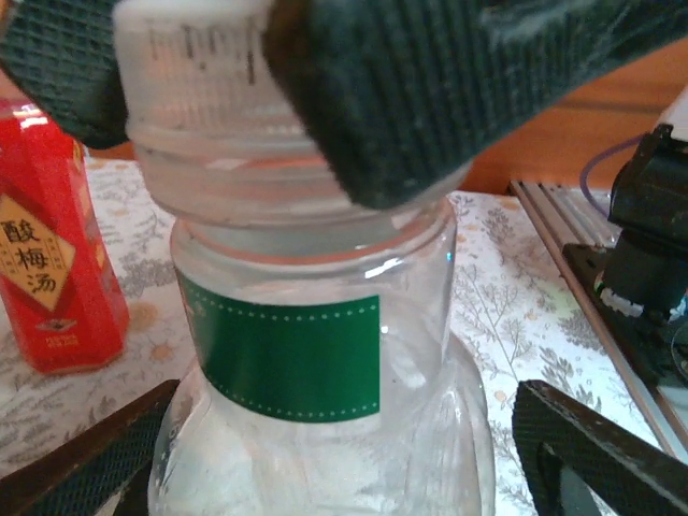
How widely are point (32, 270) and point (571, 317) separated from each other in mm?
409

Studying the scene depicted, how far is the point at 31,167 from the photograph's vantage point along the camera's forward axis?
0.217m

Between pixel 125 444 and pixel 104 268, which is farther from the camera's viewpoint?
pixel 104 268

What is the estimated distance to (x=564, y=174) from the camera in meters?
0.646

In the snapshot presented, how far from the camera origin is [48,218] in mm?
233

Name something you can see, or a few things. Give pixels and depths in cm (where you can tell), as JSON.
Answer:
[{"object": "red bottle", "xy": [54, 238], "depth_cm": 24.0}, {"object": "white cap", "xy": [199, 97]}]

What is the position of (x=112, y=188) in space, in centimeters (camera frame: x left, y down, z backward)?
(31.4, -9.2, -56.3)

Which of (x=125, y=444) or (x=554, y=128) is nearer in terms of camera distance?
(x=125, y=444)

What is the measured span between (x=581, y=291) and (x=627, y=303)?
1.85 inches

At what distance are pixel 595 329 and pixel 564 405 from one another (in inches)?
13.42

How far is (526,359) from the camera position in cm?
32.5

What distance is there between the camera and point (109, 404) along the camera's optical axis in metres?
0.269

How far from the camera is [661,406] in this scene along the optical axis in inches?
11.40

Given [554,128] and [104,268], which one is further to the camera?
[554,128]

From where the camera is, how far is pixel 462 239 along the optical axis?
0.488 m

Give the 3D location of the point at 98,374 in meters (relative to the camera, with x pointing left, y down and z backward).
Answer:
(0.171, 0.082, -0.289)

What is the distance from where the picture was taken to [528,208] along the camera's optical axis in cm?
57.1

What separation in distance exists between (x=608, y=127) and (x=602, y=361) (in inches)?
16.86
